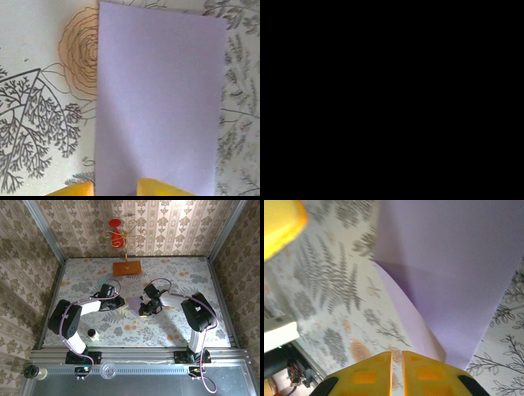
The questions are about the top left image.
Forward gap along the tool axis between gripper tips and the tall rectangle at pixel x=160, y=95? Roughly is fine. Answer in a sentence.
Only counting the approach direction, the tall rectangle at pixel x=160, y=95 is forward of the fingertip plane by 0.08 meters.
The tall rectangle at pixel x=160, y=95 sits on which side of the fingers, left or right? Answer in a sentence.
With respect to the fingers, the tall rectangle at pixel x=160, y=95 is located on the right.
